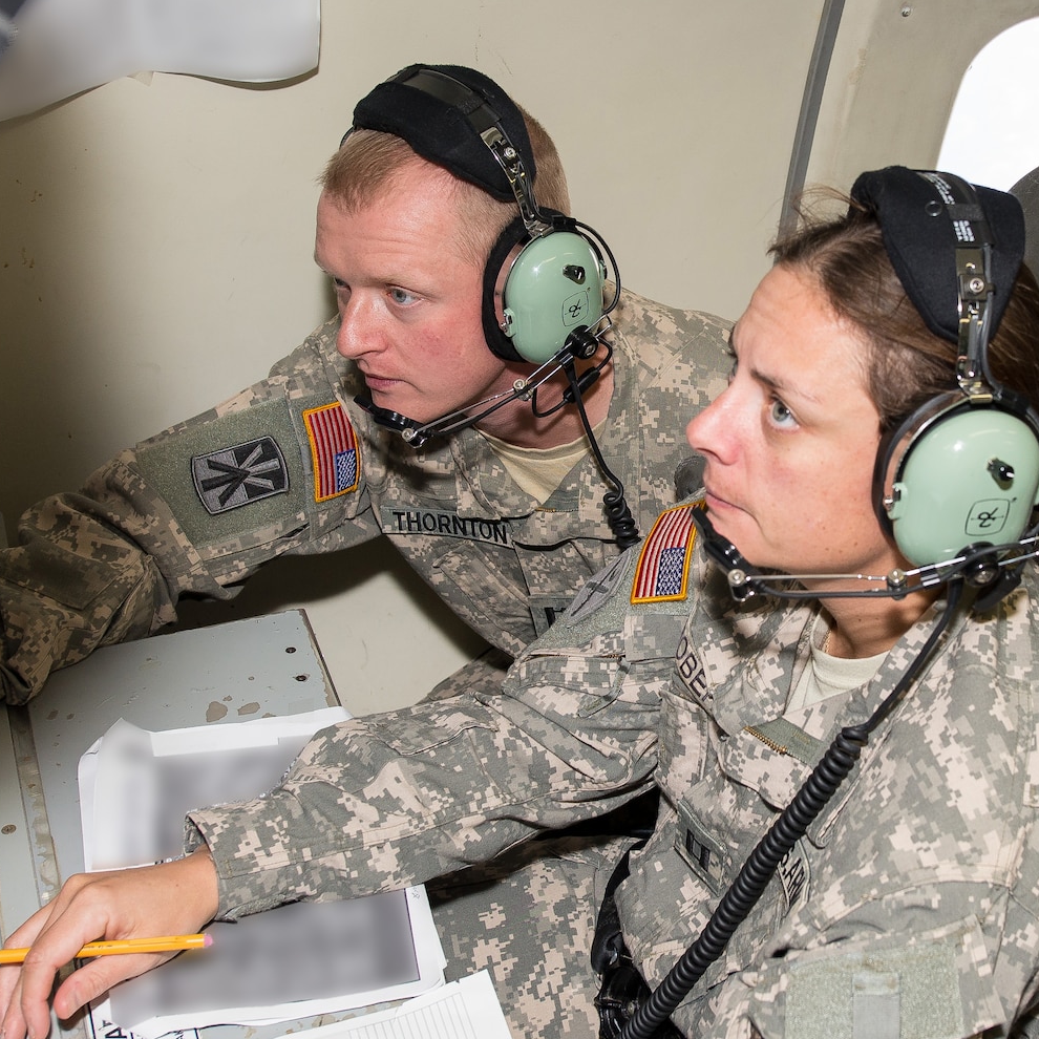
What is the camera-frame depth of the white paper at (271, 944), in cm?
110.9
